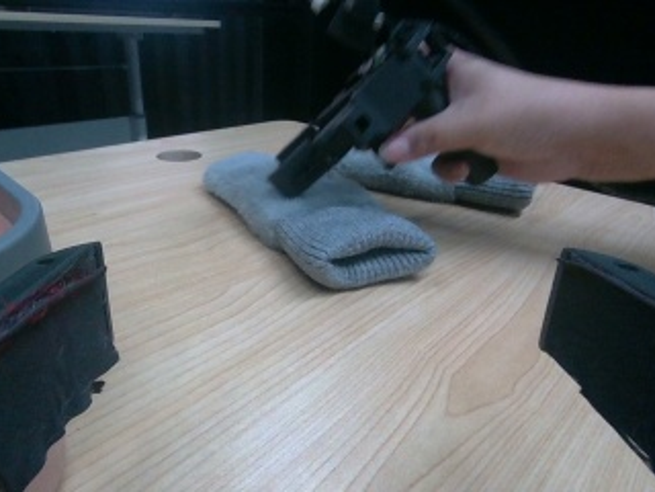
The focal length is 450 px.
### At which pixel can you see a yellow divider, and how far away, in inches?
The camera can't see the yellow divider from here.

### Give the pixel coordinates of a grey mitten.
(332,220)

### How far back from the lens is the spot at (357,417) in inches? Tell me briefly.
It's roughly 6.8 in from the lens.

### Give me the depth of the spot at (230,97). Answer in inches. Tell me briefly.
Maybe 74.0 in.

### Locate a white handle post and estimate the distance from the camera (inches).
I can't find the white handle post in this picture.

